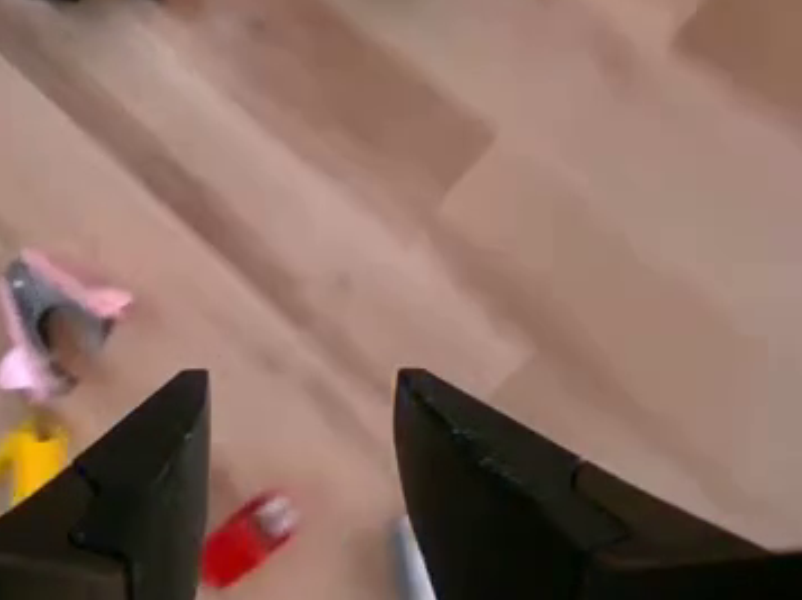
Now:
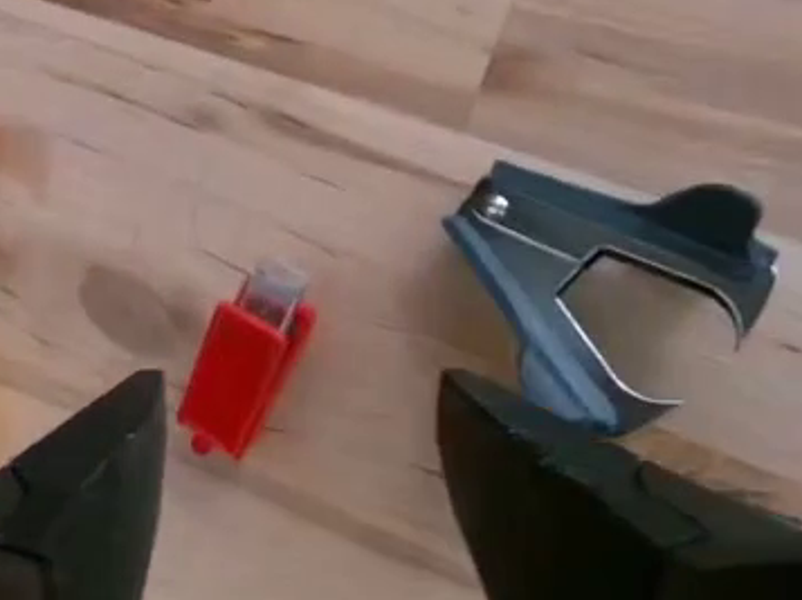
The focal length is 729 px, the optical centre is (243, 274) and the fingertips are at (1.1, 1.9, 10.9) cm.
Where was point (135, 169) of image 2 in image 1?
[217, 375]
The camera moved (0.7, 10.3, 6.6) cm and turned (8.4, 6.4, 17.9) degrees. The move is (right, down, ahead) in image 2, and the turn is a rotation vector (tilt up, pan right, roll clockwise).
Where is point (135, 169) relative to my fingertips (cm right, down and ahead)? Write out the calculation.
In image 1: (217, 375)
Lens distortion: small
Without the rotation = (217, 375) rotated by (-8.4, -6.4, -17.9) degrees = (185, 503)
Shift in y = 503 - 169 = 334 px
Pixels from centre = 503 - 274 = 229 px
Depth = (focal length * move down - pixels from centre * move ahead) / shift = (729 * 10.3 - 229 * 6.6) / 334 = (7508.7 - 1511.4) / 334 = 5997.3 / 334 = 18.0 cm
Right of the camera = (x - centre x) * depth / focal length = (135 - 243) * 18.0 / 729 = -2.7 cm
Down from the camera = (y - centre y) * depth / focal length = (169 - 274) * 18.0 / 729 = -2.6 cm
From the fingertips = (right, down, depth) - fingertips = (-2.7, -2.6, 18.0) - (1.1, 1.9, 10.9) = (-3.8, -4.5, 7.1) cm
Would the fingertips close on that exact spot? no
